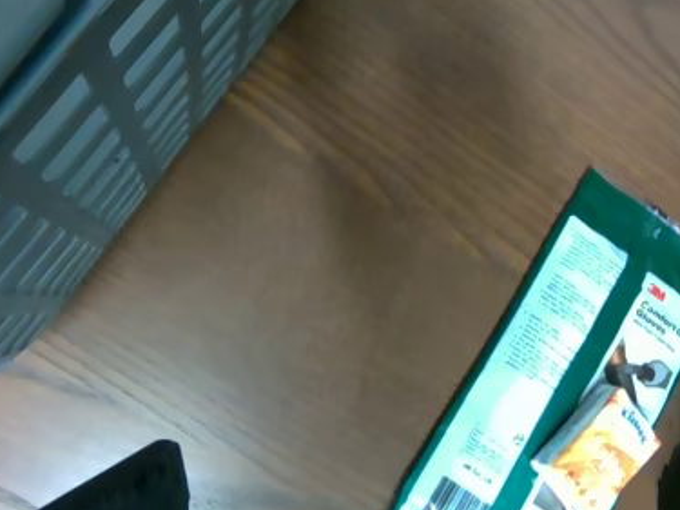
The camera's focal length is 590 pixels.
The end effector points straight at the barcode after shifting 1.8 cm right and 22.1 cm down.
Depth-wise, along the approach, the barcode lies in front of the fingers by 18.8 cm.
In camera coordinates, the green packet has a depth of 41.5 cm.
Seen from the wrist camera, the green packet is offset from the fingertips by 13.8 cm right.
